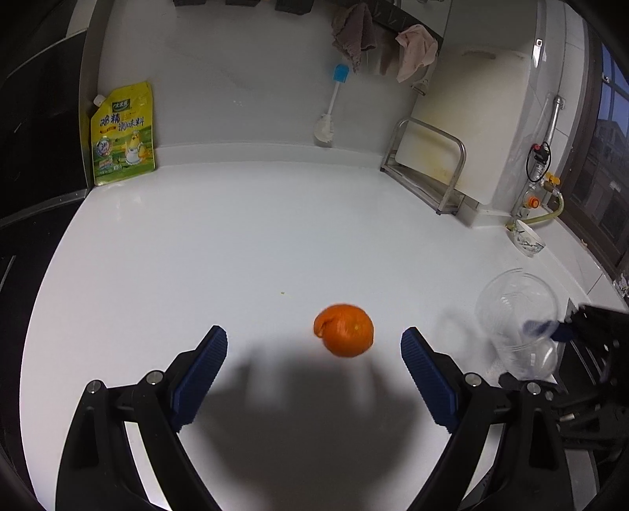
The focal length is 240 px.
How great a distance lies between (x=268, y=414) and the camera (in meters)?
0.133

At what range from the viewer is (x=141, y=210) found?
25.9cm

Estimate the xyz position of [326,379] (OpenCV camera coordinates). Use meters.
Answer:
(0.009, 0.084, 0.162)

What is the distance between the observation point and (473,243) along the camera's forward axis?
0.406 meters

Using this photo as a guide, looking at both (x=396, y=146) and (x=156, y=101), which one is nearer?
(x=156, y=101)

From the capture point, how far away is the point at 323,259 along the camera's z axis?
0.863ft

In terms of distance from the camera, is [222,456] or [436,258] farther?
[436,258]

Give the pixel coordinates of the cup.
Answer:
[518,322]

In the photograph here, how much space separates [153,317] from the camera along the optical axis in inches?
6.34

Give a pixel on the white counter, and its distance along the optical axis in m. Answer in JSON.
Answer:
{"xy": [235, 235], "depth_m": 0.262}

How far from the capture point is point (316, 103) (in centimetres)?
41.9

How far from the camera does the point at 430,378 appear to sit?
0.257ft

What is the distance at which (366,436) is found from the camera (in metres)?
0.132

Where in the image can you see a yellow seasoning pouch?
[122, 135]

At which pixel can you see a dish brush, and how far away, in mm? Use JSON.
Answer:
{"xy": [326, 118], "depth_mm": 442}

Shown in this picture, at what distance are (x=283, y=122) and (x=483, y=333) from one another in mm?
493

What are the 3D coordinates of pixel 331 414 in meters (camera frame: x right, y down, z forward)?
(0.012, 0.103, 0.141)

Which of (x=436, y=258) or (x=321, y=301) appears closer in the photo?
(x=321, y=301)

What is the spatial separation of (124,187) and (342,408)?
433 millimetres

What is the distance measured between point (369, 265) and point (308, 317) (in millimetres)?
108

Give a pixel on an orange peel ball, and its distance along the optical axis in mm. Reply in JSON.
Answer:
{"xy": [344, 330], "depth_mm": 167}

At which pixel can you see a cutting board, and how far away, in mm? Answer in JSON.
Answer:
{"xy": [428, 165], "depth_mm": 467}

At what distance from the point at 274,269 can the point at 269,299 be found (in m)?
0.038
